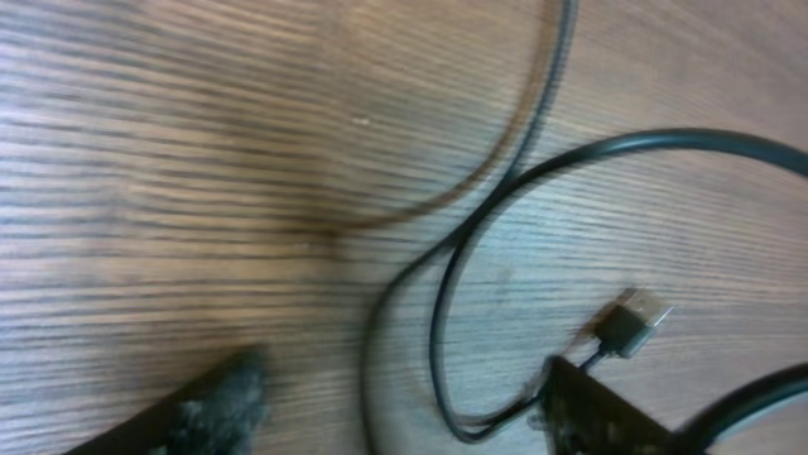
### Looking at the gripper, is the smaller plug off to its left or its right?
right

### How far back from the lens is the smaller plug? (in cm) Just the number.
15.7

